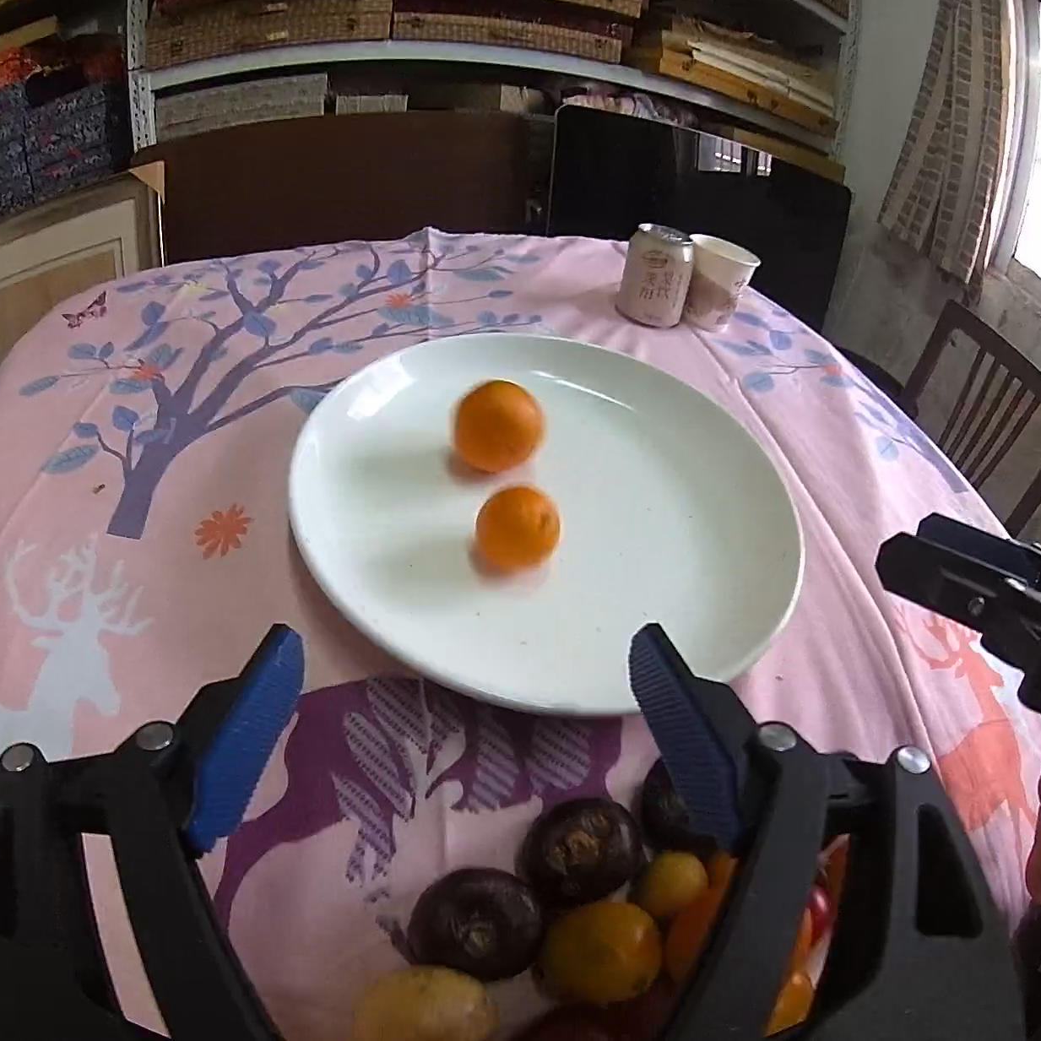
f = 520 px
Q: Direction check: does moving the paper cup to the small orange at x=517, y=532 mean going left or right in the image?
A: left
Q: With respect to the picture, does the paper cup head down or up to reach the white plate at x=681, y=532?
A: down
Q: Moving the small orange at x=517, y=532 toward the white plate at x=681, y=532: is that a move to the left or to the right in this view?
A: right
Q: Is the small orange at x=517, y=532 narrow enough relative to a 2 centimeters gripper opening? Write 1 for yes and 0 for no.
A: 0
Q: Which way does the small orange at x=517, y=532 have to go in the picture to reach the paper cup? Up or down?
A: up
